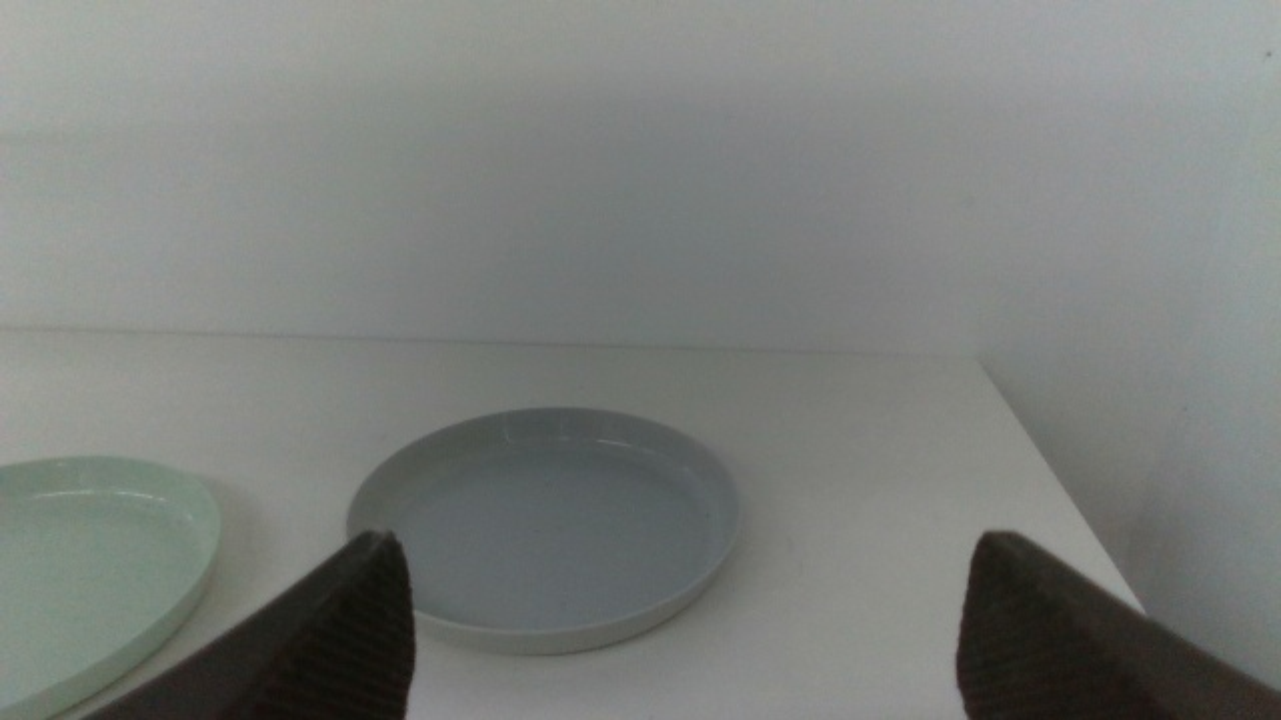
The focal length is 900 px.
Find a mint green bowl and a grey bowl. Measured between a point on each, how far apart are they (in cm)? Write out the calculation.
Mint green bowl: pixel (109, 519), depth ≈ 44.1 cm
Grey bowl: pixel (557, 509), depth ≈ 46.1 cm
Gap across the image ≈ 21.6 cm
Depth gap = 46.1 - 44.1 = 2.0 cm
Straight-line distance = √(gap across the image² + depth gap²) = √(21.6² + 2.0²) = 21.7 cm
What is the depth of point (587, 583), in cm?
40.8
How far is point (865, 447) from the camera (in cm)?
53.4
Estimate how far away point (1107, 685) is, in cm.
8.6
